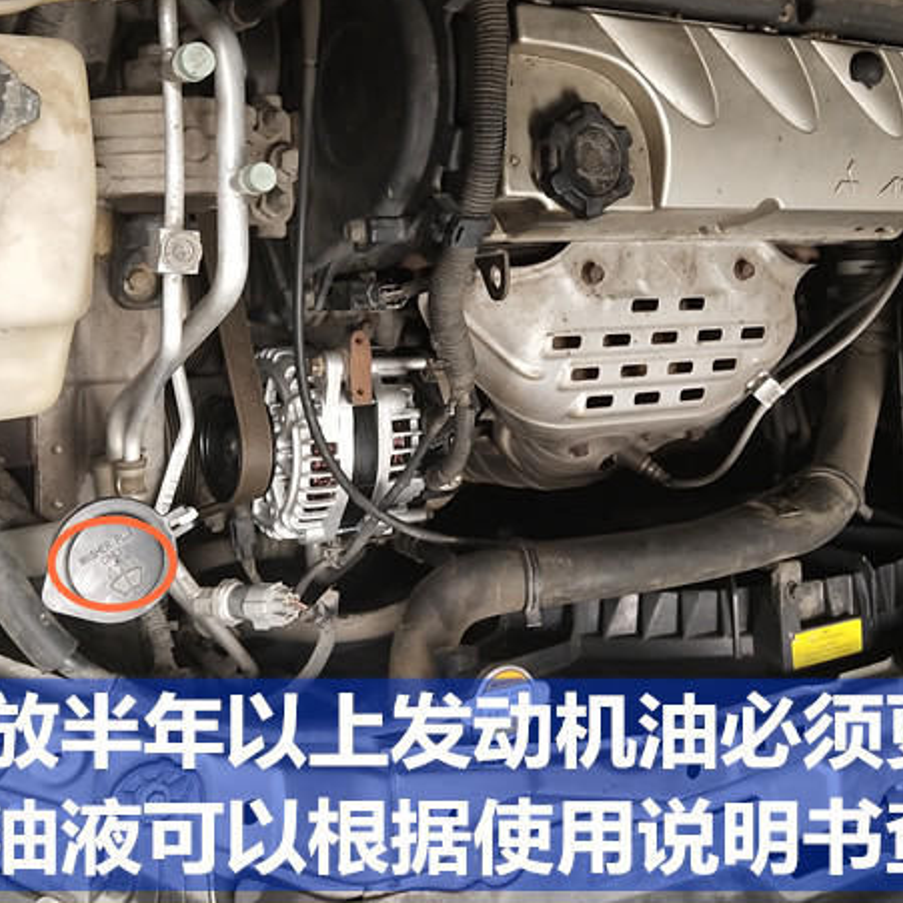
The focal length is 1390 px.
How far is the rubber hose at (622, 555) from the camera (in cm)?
94.9
